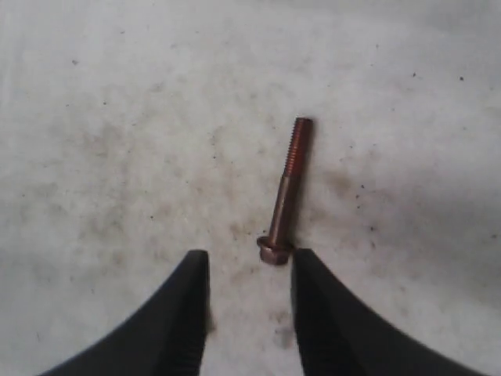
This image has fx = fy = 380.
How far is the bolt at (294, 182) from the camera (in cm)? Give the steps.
Actual size ~ 7.3 cm
Endpoints: (269, 263), (312, 128)
Size in pixels = sqrt((312 - 269)**2 + (263 - 128)**2) = 142 px
Distance from the camera = focal length * actual size / size in pixels = 380 * 7.3 / 142 = 19.5 cm
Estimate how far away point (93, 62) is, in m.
0.24
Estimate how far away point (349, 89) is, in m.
0.18
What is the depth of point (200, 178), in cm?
22.4
